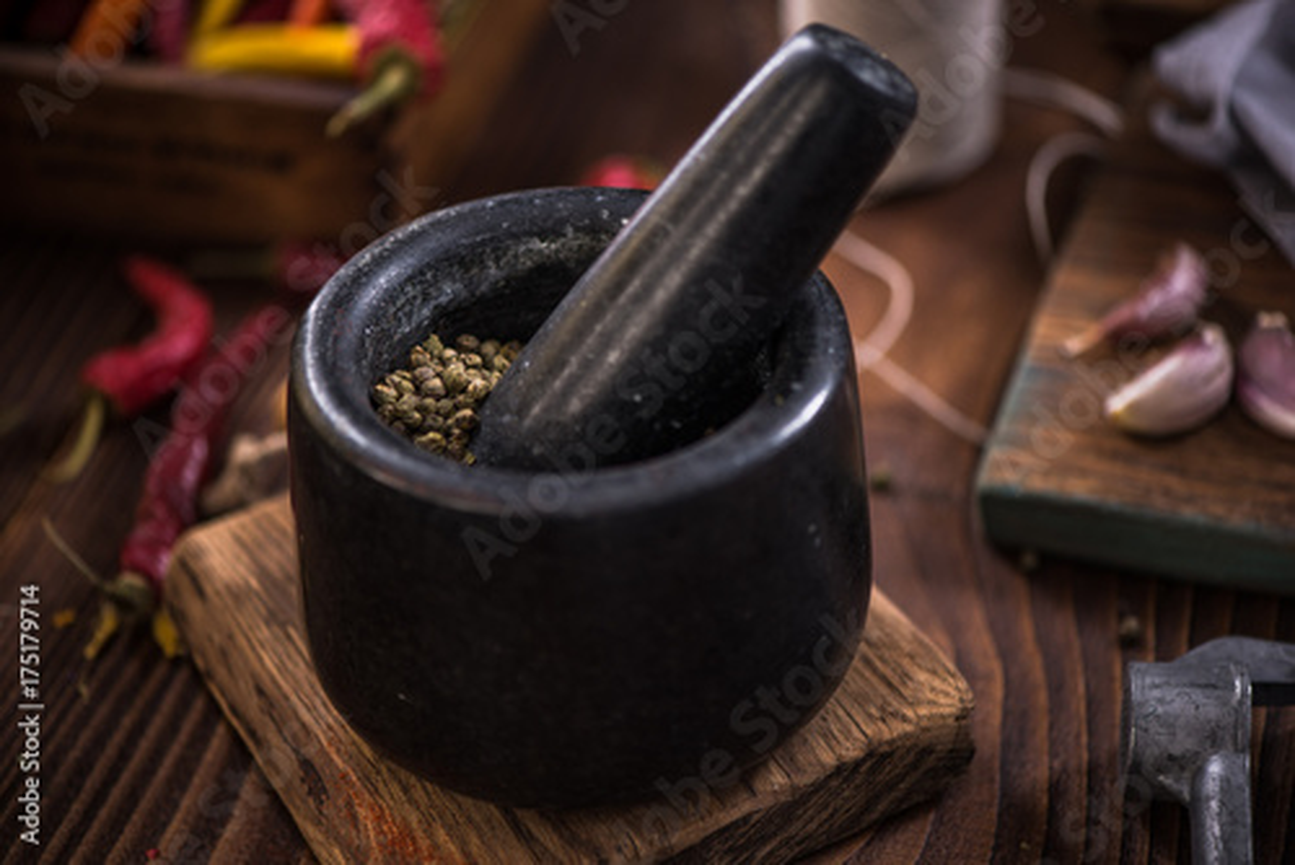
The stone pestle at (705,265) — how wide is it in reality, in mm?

About 35 mm

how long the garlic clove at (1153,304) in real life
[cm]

About 4.4 cm

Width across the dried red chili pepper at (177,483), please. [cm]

About 1.5 cm

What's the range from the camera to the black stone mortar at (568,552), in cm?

About 41.6 cm

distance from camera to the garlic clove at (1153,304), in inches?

About 23.0 in

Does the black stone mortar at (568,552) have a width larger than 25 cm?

No

